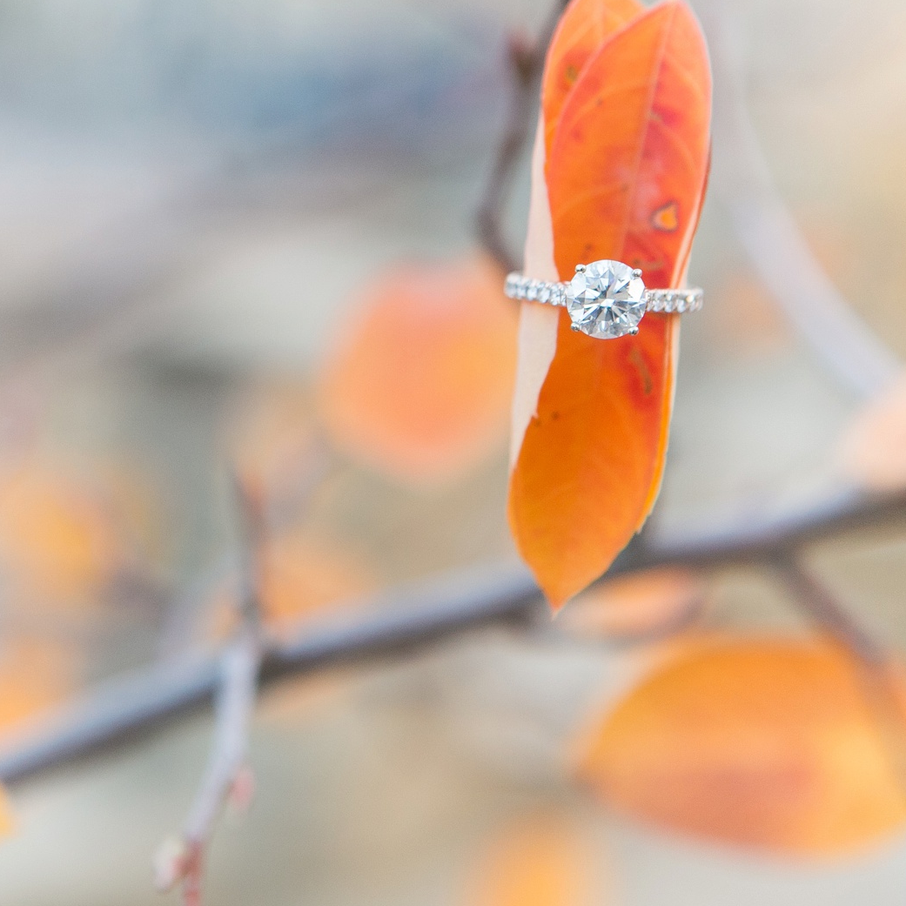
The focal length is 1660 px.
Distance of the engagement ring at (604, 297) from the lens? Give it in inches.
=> ~5.8 in.
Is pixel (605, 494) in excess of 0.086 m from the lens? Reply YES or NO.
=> YES.
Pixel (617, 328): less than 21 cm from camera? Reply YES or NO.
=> YES.
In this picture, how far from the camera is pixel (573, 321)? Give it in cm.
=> ~14.5 cm.
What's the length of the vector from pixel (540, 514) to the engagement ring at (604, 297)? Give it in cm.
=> ~2.0 cm.
